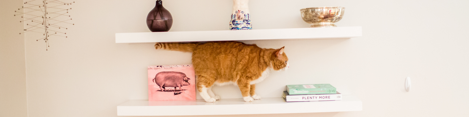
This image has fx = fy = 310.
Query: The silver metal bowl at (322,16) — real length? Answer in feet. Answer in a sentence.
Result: Physically, the silver metal bowl at (322,16) is about 0.6 ft in length.
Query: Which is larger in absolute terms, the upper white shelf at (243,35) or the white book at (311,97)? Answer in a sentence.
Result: Taking the upper white shelf at (243,35) and the white book at (311,97) at their real sizes, the bigger is the upper white shelf.
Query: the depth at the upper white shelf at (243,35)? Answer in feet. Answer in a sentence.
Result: Looking through the camera, the upper white shelf at (243,35) is about 4.5 ft away.
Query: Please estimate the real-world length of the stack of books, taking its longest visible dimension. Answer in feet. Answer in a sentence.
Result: Along its longest axis, the stack of books measures 0.9 ft.
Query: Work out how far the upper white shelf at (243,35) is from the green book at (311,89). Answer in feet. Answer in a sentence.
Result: The straight-line distance between the upper white shelf at (243,35) and the green book at (311,89) is 1.4 ft.
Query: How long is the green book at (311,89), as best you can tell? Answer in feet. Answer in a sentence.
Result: Based on the photo, the length of the green book at (311,89) is estimated at 0.8 ft.
